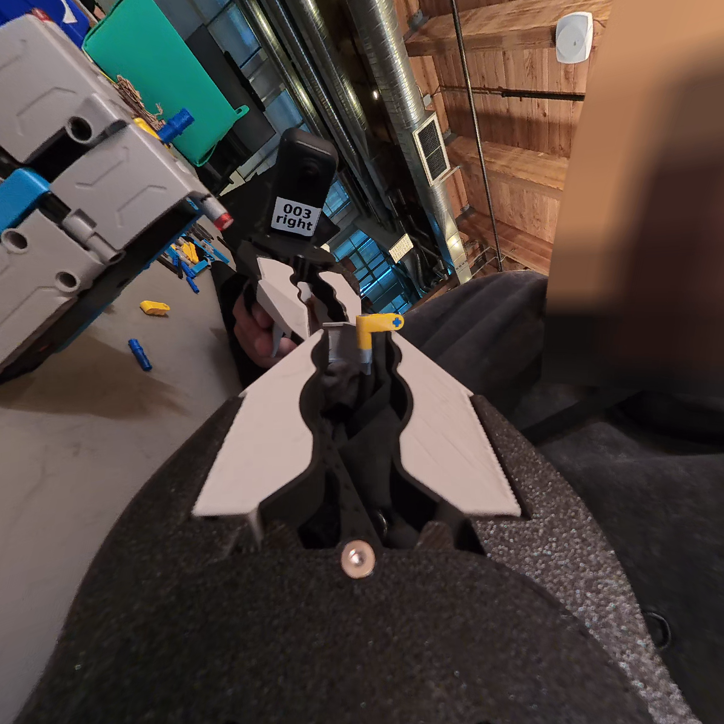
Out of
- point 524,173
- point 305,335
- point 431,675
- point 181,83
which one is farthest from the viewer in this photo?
point 524,173

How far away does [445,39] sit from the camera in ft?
9.234

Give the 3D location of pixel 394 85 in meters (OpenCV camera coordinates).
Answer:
(0.339, -2.904, 3.194)

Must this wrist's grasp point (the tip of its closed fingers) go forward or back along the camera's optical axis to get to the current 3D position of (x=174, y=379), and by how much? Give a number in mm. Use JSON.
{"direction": "forward", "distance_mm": 60}

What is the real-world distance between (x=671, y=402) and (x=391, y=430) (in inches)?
9.44

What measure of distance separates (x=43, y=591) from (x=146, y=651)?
9.1 centimetres

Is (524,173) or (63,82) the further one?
(524,173)

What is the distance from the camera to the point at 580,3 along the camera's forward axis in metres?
2.008

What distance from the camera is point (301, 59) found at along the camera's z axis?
450.2cm

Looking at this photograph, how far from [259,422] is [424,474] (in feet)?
0.150

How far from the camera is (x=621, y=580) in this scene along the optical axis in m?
0.053

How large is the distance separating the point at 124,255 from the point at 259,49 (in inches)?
281.59

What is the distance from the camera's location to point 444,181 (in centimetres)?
402.8

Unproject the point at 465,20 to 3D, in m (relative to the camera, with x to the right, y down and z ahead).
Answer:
(0.925, -3.037, 2.705)

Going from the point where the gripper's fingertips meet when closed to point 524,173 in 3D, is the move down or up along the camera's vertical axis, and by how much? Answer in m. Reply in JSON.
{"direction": "up", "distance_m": 1.989}

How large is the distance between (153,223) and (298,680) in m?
0.128

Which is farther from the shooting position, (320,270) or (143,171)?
(320,270)

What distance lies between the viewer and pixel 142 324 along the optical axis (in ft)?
0.747

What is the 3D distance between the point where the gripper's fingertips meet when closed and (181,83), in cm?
144.2

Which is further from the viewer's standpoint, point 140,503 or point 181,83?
point 181,83

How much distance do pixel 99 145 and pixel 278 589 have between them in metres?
0.134

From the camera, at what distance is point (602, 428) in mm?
259

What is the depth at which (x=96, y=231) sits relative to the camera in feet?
0.328

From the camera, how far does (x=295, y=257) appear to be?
24.6cm

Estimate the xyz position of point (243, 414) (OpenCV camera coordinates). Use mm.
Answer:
(-34, 15, 86)

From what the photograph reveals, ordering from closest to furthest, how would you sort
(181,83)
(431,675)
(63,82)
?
(431,675) → (63,82) → (181,83)

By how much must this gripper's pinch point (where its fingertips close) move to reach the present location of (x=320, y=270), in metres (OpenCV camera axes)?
(-0.035, -0.062, 0.102)
